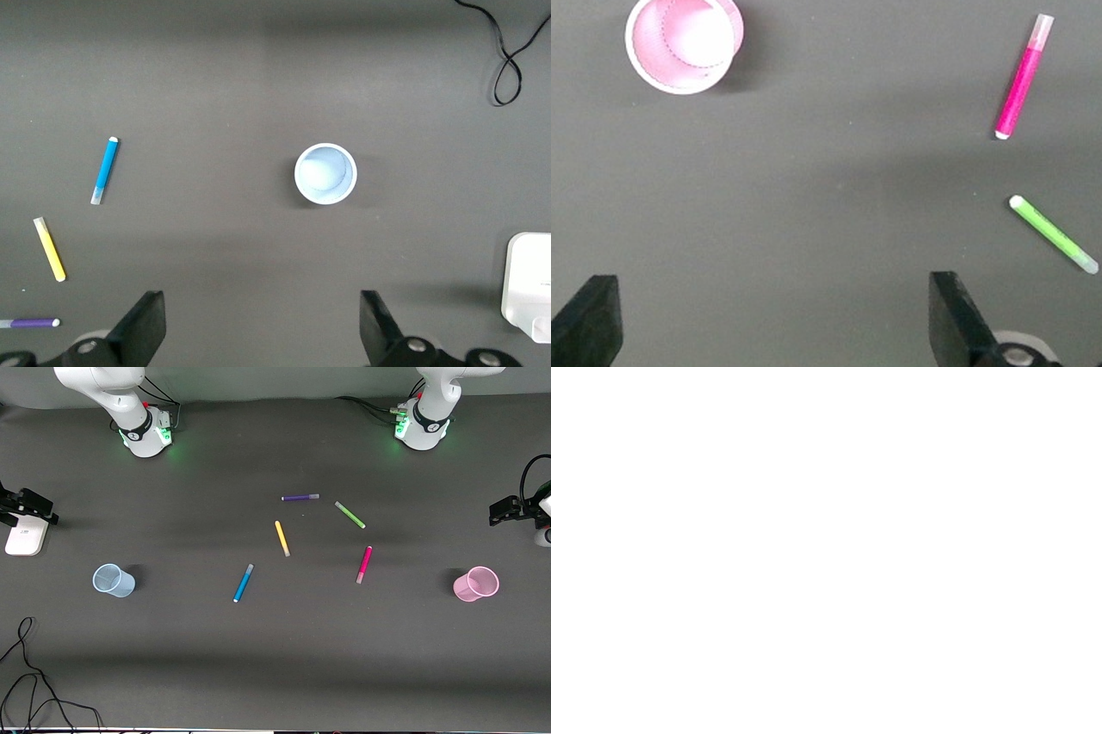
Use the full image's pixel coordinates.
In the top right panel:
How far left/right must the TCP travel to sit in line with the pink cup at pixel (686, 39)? Left 11.4 cm
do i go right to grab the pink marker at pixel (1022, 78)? Yes
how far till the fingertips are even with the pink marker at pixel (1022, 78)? 38.1 cm
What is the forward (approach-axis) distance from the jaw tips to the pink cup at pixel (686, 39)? 37.5 cm
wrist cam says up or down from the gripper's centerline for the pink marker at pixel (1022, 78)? Up
